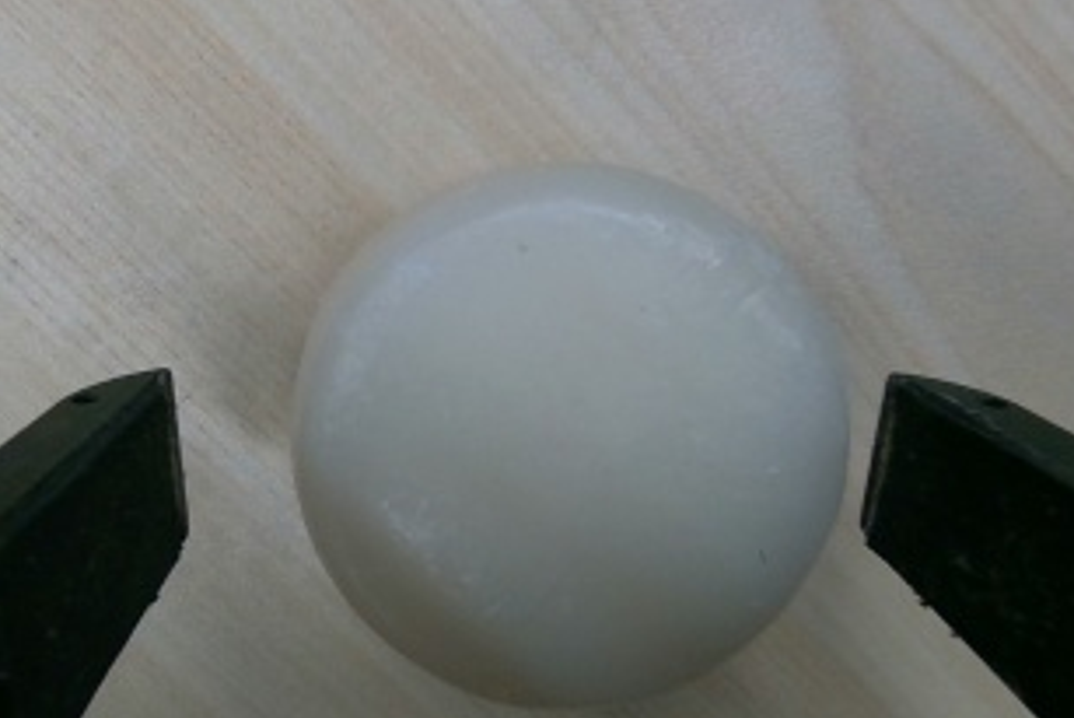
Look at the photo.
Q: Can I get the width of the white ball at [568, 432], in inches? Leave out the unit.
A: 2.4
Q: What's the distance from my viewpoint to the white ball at [568, 432], in inches? Leave out the unit.
A: 3.2
